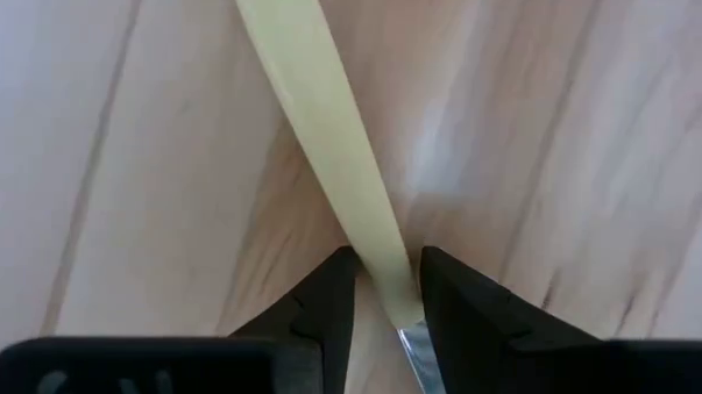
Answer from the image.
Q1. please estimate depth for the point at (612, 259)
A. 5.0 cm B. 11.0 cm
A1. B.

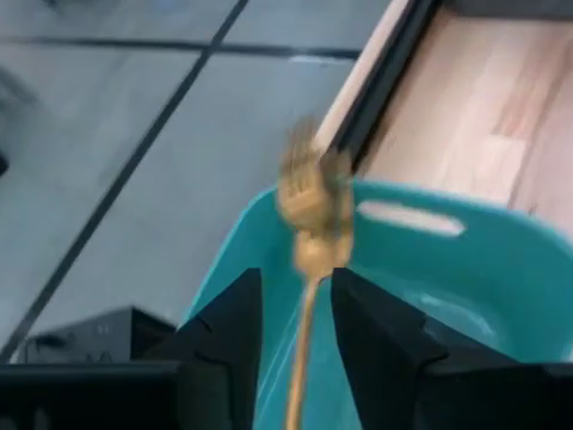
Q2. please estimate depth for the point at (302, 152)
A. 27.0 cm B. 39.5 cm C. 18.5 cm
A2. C.

